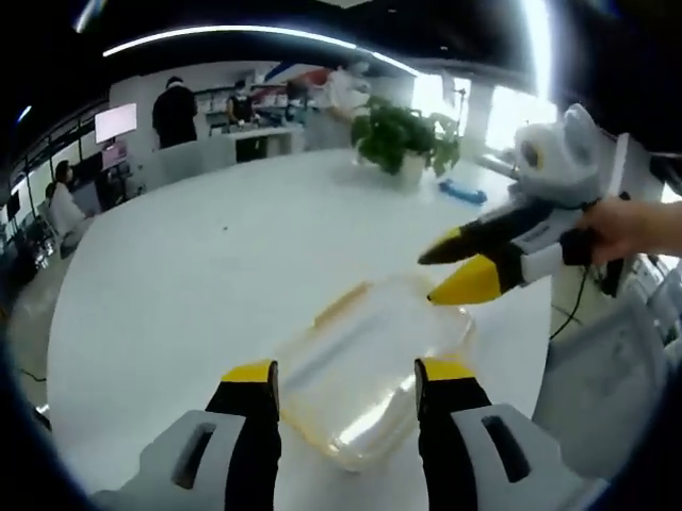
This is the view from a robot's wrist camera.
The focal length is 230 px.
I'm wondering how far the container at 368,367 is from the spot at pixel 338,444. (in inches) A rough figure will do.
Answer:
3 inches.
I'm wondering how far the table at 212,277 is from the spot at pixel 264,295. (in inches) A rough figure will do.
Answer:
4 inches.
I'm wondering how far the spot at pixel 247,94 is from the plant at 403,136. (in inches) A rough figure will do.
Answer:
168 inches.
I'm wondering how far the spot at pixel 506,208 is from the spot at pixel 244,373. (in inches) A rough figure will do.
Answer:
9 inches.
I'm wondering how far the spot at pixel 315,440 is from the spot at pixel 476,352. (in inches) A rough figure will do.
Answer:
8 inches.
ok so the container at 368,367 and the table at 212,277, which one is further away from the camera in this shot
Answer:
The table.
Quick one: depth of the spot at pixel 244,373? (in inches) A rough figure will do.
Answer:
3 inches.
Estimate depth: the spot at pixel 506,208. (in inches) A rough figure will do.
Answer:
7 inches.
